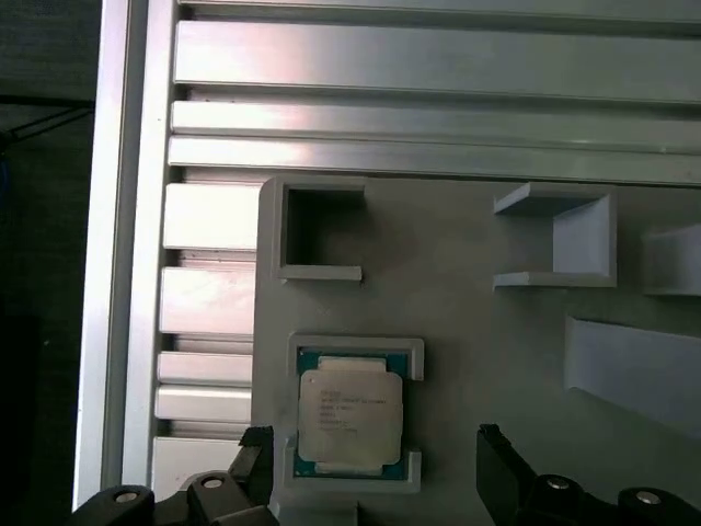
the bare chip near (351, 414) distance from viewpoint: 7.1 inches
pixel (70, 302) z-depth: 41.3 inches
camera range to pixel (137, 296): 8.1 inches
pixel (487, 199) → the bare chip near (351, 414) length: 4.4 inches
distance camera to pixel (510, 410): 7.7 inches
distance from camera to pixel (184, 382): 8.1 inches
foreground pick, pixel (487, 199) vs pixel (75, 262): pixel (487, 199)
